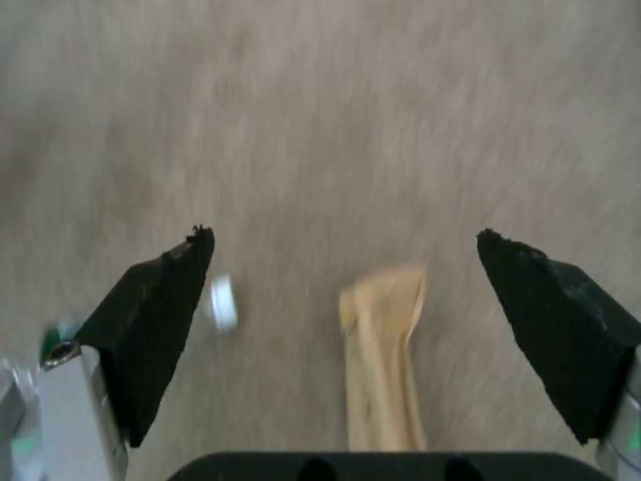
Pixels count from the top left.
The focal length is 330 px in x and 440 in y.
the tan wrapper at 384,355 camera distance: 24.8 cm
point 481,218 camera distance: 33.6 cm
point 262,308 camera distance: 31.4 cm
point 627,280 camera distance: 31.1 cm
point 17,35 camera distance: 43.5 cm
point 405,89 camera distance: 38.9 cm
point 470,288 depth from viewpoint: 31.4 cm
